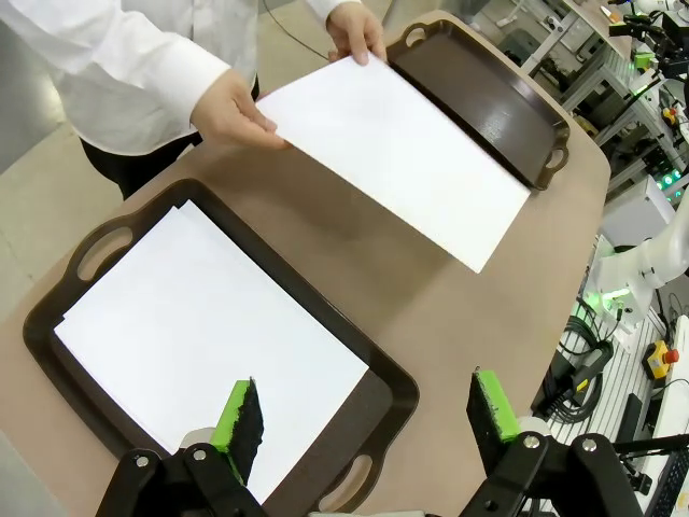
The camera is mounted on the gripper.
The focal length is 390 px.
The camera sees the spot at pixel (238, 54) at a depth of 523 millimeters.
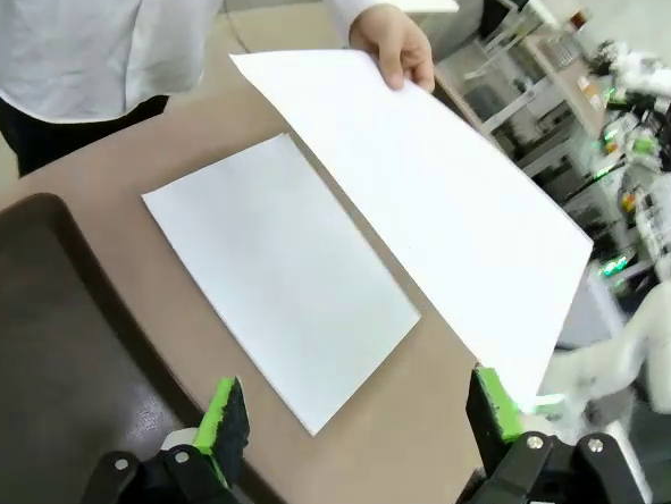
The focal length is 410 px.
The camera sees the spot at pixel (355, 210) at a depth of 539 millimeters.
